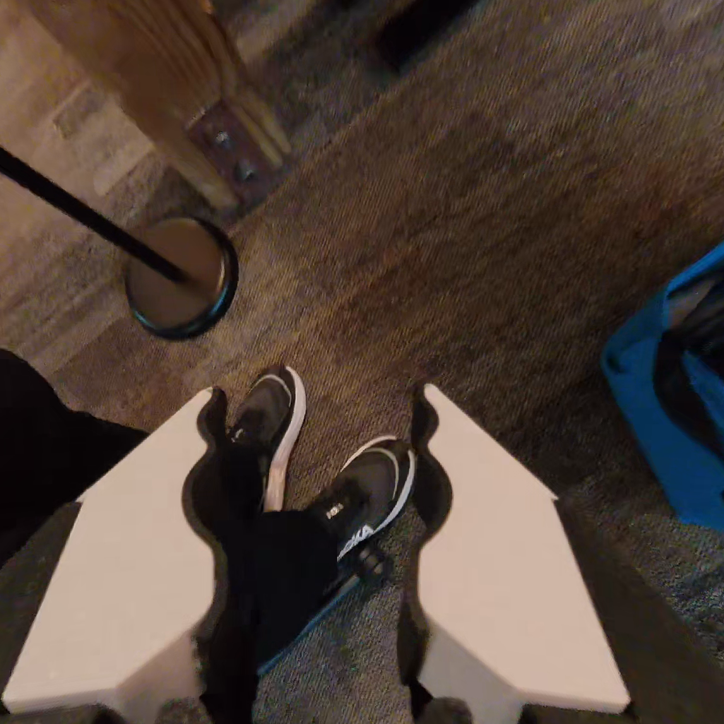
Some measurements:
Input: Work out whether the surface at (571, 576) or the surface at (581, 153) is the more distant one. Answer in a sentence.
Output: The surface at (581, 153) sits farther back.
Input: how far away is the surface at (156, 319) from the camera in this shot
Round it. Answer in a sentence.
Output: That's 1.00 m.
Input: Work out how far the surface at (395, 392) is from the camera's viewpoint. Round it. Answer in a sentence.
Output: It's 0.90 m away.
